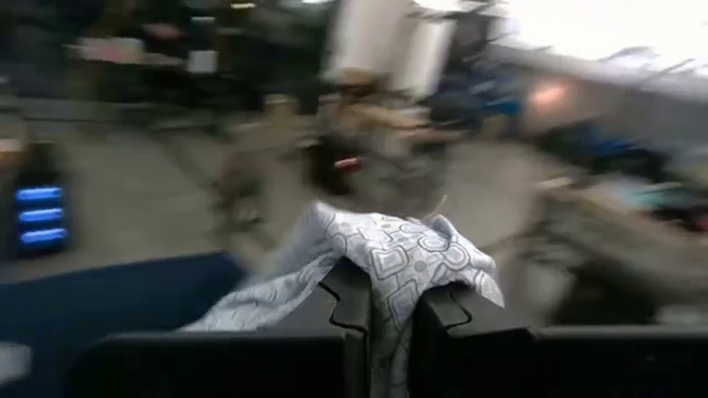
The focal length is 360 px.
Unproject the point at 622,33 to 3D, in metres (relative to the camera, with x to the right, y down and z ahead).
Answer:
(2.468, -1.502, 3.260)

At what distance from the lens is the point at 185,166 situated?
3.039 meters

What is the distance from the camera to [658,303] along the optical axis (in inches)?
77.14

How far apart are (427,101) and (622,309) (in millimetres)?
2607

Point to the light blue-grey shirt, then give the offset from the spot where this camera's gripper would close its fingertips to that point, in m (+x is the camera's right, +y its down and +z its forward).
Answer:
(389, 257), offset (-0.002, -0.006, -0.029)

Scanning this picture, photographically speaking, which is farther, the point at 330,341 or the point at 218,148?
the point at 218,148

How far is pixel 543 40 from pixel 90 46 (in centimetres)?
427.3

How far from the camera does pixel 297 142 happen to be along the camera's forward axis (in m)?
3.829

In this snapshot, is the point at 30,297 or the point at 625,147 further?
the point at 625,147

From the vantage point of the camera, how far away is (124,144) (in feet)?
10.348

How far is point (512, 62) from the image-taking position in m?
3.650

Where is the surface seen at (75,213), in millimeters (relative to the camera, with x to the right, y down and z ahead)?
(-1655, 93, 2152)

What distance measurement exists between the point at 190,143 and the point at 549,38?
3610 millimetres

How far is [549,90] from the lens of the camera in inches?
143.19

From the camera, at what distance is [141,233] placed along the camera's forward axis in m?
2.132

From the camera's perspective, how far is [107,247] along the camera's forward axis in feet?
6.442

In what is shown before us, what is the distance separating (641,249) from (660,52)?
209.5 centimetres

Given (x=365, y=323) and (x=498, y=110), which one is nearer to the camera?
(x=365, y=323)
